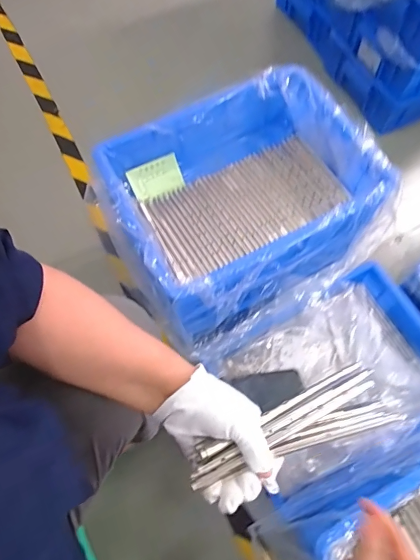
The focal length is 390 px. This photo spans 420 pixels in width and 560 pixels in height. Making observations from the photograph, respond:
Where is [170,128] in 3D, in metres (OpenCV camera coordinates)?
(-0.068, -0.256, 0.669)

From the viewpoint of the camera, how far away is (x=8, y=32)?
48.81 inches

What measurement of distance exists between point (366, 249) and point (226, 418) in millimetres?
456

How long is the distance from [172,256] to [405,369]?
1.535ft

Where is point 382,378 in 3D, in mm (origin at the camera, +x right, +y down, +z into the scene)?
(309, 177, 708)

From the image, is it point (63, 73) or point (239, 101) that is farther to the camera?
point (63, 73)

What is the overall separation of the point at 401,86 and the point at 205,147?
1.863 feet

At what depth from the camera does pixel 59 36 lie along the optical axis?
1364mm

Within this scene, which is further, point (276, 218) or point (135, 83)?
point (135, 83)

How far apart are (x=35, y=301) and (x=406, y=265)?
828 mm

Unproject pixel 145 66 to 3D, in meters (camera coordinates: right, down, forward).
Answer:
(-0.234, -0.779, 1.440)

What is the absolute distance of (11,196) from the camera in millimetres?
1906

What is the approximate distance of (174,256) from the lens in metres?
0.66

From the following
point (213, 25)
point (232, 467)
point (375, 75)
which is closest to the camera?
point (232, 467)

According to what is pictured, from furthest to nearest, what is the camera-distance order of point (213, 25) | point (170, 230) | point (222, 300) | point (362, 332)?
point (213, 25) → point (362, 332) → point (170, 230) → point (222, 300)

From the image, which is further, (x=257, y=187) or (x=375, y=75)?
(x=375, y=75)

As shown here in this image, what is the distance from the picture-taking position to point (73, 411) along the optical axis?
38.9cm

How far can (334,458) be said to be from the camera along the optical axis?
62.6 cm

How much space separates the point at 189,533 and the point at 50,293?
551mm

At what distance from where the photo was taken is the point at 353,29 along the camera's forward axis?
998mm

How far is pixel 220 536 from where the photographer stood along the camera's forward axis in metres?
0.67

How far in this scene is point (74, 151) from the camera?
3.588ft

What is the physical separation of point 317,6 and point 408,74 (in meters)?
0.34
